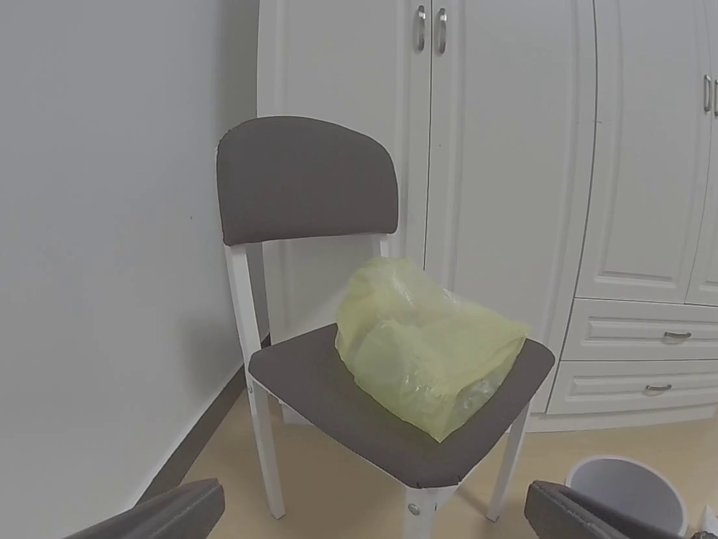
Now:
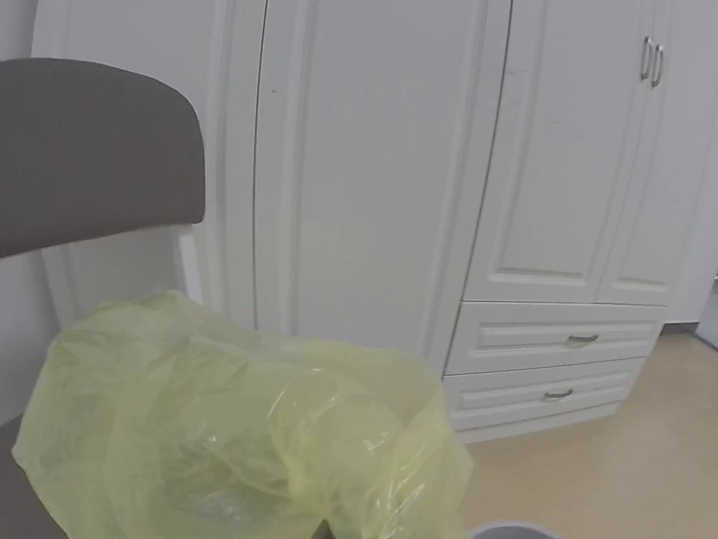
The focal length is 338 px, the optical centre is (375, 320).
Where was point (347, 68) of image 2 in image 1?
[487, 129]
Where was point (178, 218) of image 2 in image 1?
[381, 228]
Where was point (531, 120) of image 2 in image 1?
[618, 156]
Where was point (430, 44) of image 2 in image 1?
[541, 108]
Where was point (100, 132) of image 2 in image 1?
[345, 170]
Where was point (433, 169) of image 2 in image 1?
[550, 198]
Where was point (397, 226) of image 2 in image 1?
[526, 240]
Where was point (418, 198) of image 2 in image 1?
[540, 219]
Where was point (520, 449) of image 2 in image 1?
[624, 438]
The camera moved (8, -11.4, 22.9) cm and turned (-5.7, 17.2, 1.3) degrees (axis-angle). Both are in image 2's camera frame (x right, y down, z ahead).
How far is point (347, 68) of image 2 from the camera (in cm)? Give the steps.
Same point in image 1: (487, 129)
Lens distortion: too large to triangulate
Depth ≈ 44.1 cm
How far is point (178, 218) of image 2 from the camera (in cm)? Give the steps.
Same point in image 1: (381, 228)
Lens distortion: too large to triangulate
Depth ≈ 40.8 cm
